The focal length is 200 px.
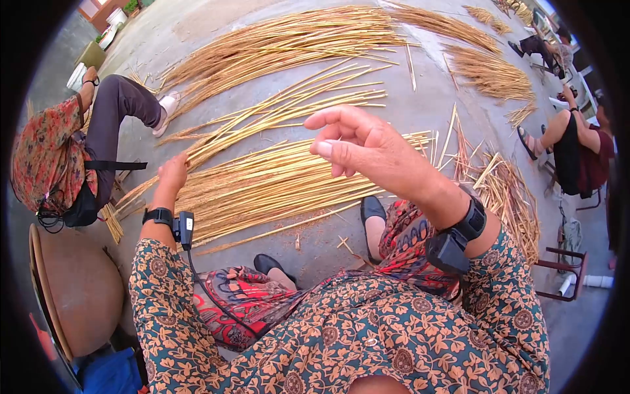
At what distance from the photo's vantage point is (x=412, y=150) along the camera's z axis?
0.161 metres

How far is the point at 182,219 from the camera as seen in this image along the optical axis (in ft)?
1.044

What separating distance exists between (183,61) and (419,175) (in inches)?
48.37

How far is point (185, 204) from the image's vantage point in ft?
2.081

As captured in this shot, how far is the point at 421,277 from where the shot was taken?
31.2 cm

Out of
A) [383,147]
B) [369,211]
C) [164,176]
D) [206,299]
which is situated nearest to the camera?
[383,147]

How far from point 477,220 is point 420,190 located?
88mm

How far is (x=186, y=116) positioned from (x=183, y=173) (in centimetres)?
53.8

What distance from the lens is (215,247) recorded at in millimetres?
694

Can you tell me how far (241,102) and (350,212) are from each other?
61.8 cm

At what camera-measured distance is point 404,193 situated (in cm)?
17.2

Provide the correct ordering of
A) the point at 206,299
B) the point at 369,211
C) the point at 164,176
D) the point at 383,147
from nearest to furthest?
the point at 383,147 → the point at 206,299 → the point at 164,176 → the point at 369,211

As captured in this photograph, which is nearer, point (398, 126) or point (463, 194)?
point (463, 194)

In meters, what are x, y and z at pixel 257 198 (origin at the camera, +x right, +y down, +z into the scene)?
(-0.191, -0.022, 0.658)

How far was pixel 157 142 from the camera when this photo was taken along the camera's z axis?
69.5cm

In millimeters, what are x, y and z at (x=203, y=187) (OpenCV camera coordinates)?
(-395, -62, 644)

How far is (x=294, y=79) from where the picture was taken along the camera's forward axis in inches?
28.38

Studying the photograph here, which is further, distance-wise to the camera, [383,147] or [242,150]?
[242,150]

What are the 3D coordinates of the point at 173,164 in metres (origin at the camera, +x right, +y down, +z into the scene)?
(-0.308, -0.089, 0.356)

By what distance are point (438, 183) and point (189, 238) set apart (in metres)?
0.382

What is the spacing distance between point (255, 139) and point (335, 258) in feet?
1.693

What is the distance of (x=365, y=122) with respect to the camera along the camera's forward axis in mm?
170
